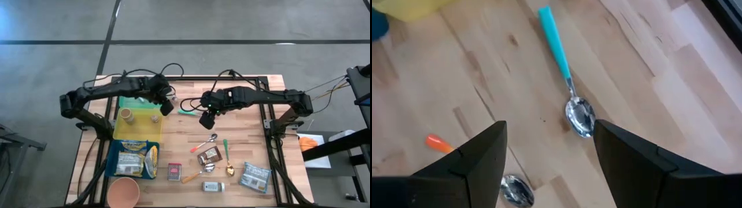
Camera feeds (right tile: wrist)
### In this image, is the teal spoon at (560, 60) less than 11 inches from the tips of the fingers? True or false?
true

